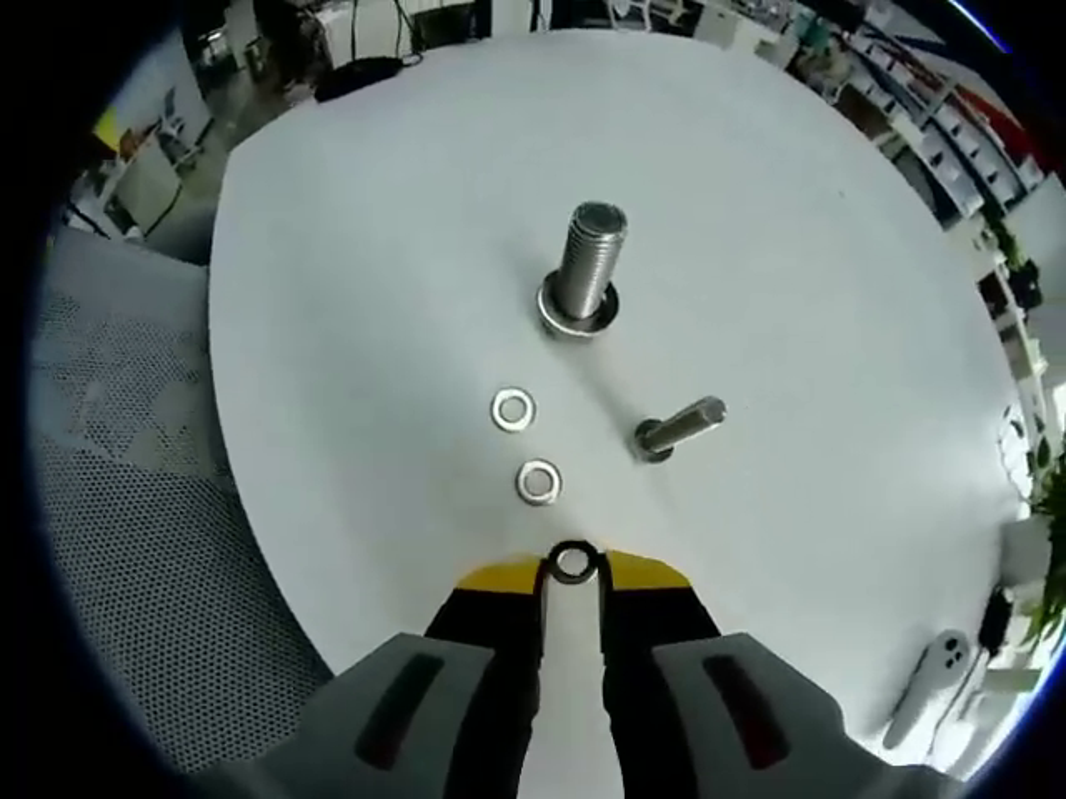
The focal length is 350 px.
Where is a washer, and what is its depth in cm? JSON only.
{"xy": [512, 425], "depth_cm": 15.0}
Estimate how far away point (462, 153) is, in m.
0.200
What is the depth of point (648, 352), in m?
0.168
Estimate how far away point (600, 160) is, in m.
0.209
